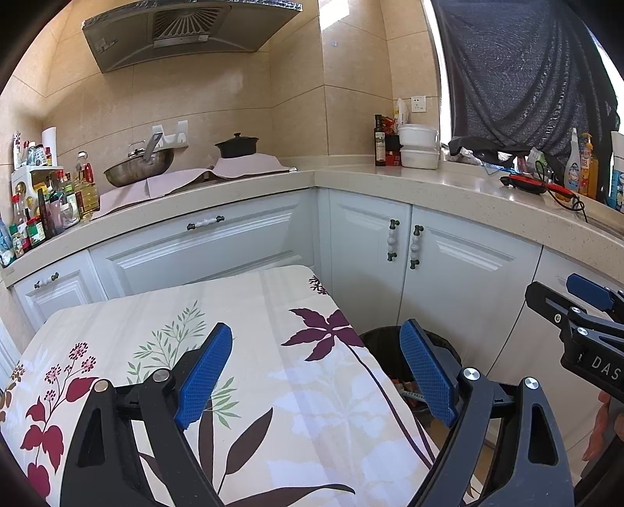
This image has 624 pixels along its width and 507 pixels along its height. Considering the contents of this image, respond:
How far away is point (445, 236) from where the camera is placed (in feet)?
1.64

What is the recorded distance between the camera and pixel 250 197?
0.70 m

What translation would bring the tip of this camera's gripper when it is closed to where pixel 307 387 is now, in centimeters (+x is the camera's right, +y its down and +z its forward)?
(-0.9, 10.9, 11.7)

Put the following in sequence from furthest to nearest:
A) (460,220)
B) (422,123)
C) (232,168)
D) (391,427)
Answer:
1. (422,123)
2. (232,168)
3. (460,220)
4. (391,427)

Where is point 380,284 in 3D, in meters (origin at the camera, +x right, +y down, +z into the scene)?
(0.205, 0.072, 0.734)

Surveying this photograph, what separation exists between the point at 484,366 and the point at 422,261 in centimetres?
34.0

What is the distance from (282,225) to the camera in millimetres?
820

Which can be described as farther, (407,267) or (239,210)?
(239,210)

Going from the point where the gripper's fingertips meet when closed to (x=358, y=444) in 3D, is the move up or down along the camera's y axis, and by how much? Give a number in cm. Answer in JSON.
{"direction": "down", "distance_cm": 14.0}

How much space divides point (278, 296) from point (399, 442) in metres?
0.31

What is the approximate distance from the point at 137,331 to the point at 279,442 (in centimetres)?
32.0

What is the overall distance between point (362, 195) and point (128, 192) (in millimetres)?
775

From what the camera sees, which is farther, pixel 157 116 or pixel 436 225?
pixel 157 116

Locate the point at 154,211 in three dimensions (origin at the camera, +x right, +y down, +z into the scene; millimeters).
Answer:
(-444, -140, 541)

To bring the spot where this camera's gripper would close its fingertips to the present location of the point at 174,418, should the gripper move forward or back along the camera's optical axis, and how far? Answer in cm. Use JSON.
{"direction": "back", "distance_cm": 7.9}

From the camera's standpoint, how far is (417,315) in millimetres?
636

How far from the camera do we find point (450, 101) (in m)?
0.83

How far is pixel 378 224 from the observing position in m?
0.66

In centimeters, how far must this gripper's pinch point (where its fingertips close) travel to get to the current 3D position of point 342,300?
83.2

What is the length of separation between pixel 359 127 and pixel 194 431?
1.13 m

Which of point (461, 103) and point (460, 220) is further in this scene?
point (461, 103)

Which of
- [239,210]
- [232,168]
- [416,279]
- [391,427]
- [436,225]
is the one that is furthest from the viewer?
[232,168]

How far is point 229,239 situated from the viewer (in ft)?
2.37

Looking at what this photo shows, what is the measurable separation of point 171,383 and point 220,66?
1435 mm

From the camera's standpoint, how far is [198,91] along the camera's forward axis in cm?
88.0

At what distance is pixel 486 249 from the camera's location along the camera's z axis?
0.42 meters

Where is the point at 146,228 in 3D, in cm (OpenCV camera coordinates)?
(-47.9, -9.4, 55.0)
